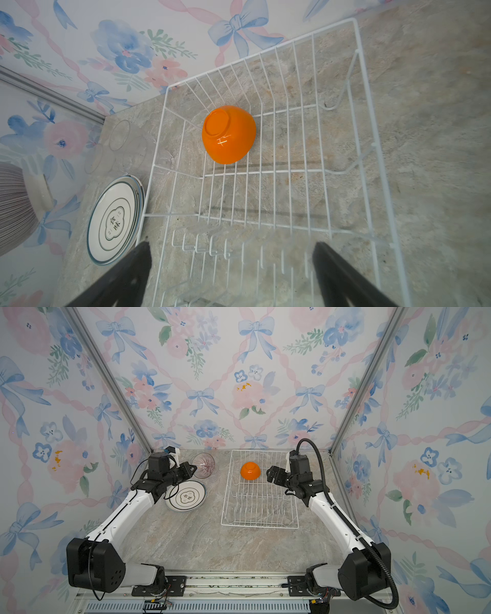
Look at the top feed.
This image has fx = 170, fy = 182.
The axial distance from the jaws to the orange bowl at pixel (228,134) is 227 millimeters.
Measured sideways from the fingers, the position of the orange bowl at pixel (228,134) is 4 millimeters to the left.
